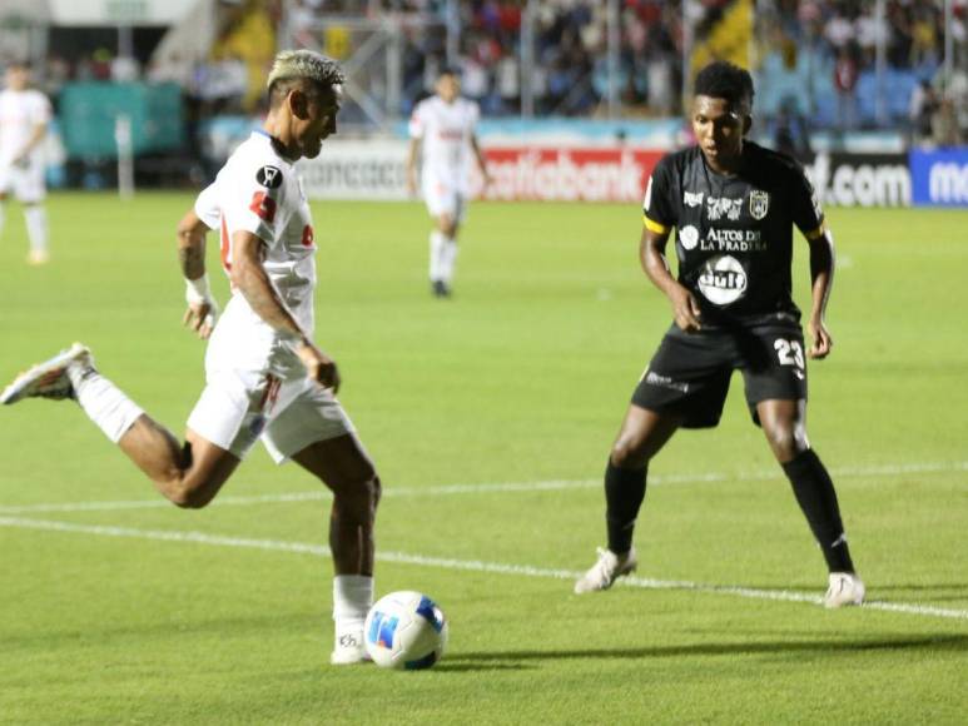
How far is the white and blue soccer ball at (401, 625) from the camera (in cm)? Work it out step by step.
Edge pixels: (364, 630), (448, 630)
Actual size ≈ 28.3 cm
Apparent size = 448 − 364 = 84 px
Focal length ≈ 4390 px
Distance = focal length × actual size ÷ apparent size = 4390 × 28.3 ÷ 84 = 1479.0 cm
